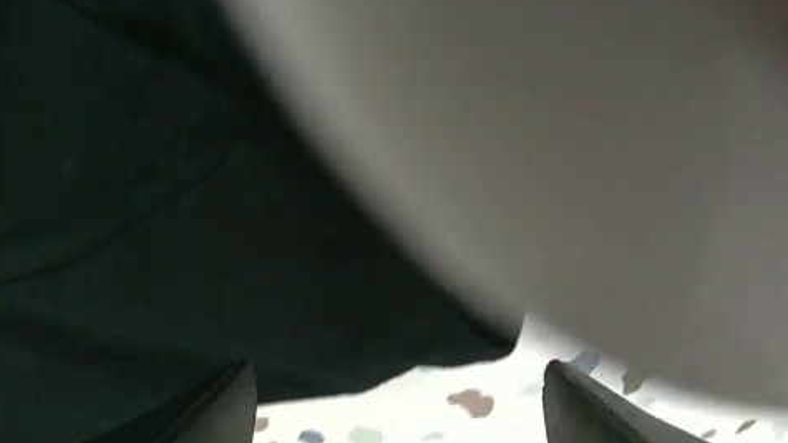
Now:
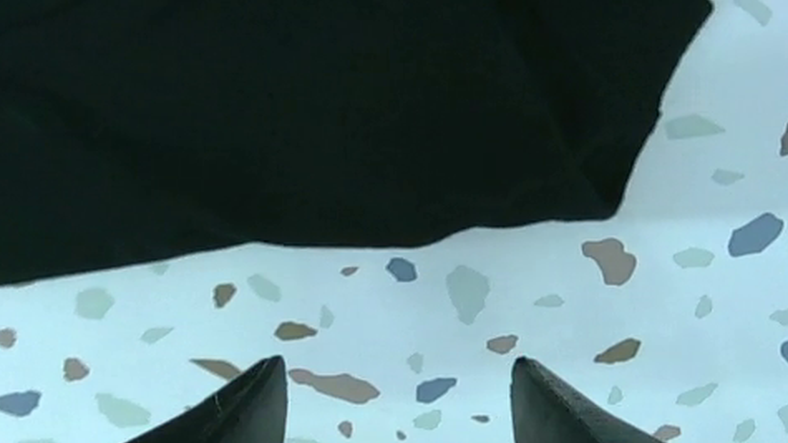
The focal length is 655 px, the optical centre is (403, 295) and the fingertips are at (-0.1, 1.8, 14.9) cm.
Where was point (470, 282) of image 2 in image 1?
[367, 436]
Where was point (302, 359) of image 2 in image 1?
out of view
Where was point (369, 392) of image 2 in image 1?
out of view
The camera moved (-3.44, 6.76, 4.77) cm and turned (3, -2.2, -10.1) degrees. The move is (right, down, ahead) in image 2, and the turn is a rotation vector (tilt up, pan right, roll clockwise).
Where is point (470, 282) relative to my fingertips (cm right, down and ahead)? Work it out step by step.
Same point in image 1: (367, 436)
Lens distortion: small
Corrected for the turn = (367, 436) rotated by (-3, 2.2, 10.1) degrees = (364, 465)
Shift in y = 465 − 282 = 183 px
Pixels from centre = 465 − 295 = 170 px
Depth = (focal length × move down − pixels from centre × move ahead) ÷ shift = (655 × 6.76 − 170 × 4.77) ÷ 183 = (4427.8 − 810.9) ÷ 183 = 3616.9 ÷ 183 = 19.8 cm
Right of the camera = (x − centre x) × depth ÷ focal length = (470 − 403) × 19.8 ÷ 655 = 2.0 cm
Down from the camera = (y − centre y) × depth ÷ focal length = (282 − 295) × 19.8 ÷ 655 = -0.4 cm
From the fingertips = (right, down, depth) − fingertips = (2.0, -0.4, 19.8) − (-0.1, 1.8, 14.9) = (2.1, -2.2, 4.9) cm
Between the fingers? no
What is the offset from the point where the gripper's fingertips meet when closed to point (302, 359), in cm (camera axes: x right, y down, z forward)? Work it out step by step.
Same point in image 1: out of view, so can't triangulate
Depth by eye ≈ 21.7 cm
Right of the camera = (x − centre x) × depth ÷ focal length = (302 − 403) × 21.7 ÷ 655 = -3.3 cm
Down from the camera = (y − centre y) × depth ÷ focal length = (359 − 295) × 21.7 ÷ 655 = 2.1 cm
From the fingertips = (right, down, depth) − fingertips = (-3.3, 2.1, 21.7) − (-0.1, 1.8, 14.9) = (-3.2, 0.3, 6.8) cm
Between the fingers? no
